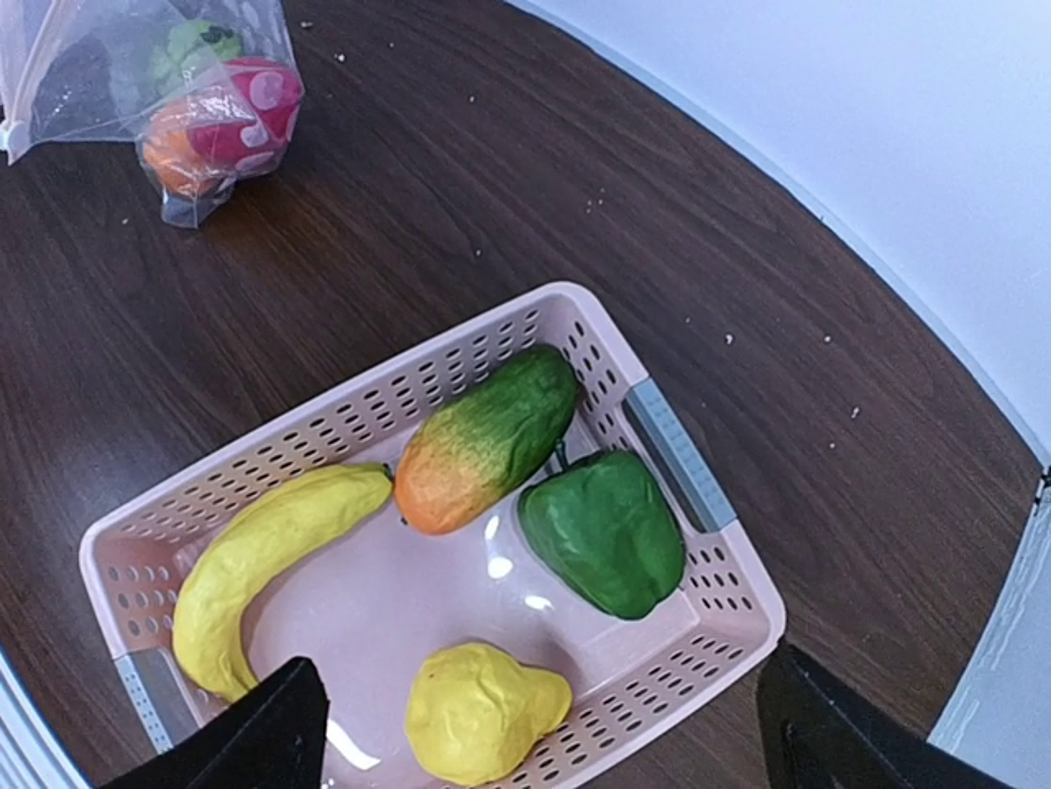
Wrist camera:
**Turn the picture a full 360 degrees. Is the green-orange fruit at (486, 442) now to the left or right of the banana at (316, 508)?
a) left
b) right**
b

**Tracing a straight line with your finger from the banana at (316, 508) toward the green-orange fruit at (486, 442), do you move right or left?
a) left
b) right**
b

